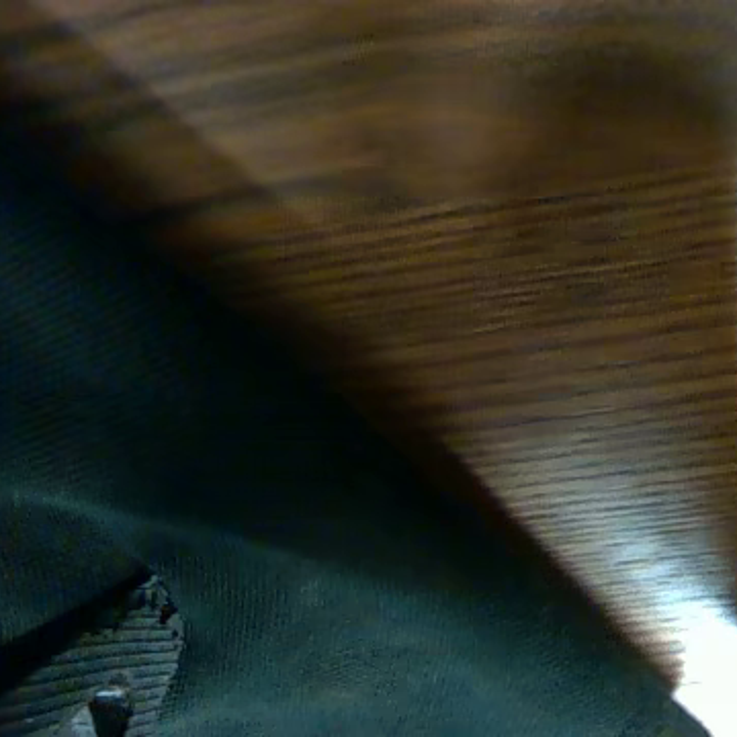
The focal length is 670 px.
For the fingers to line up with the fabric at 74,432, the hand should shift 4.8 cm left.
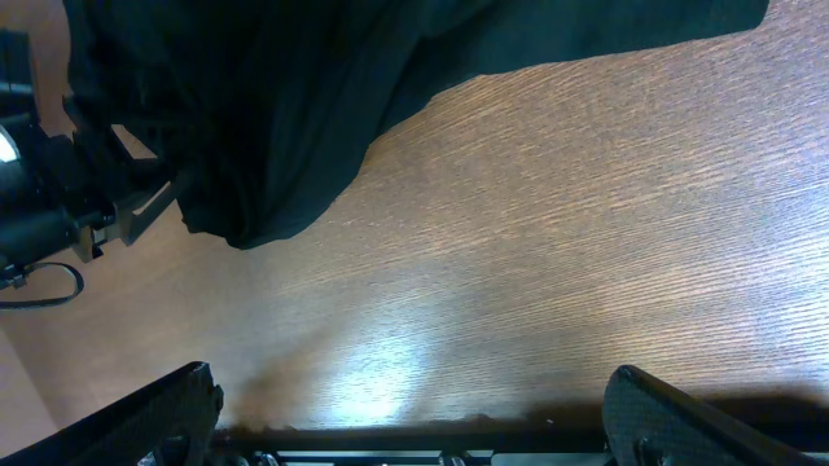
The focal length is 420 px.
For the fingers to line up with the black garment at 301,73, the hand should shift 7.8 cm left.
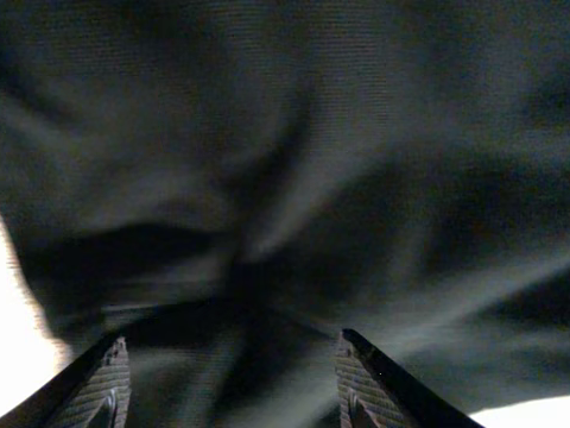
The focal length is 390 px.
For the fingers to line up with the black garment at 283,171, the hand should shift 1.5 cm right.
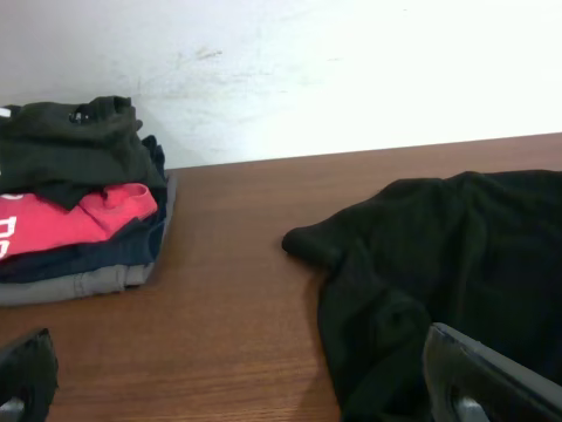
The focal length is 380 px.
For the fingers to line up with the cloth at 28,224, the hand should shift 20.3 cm left.
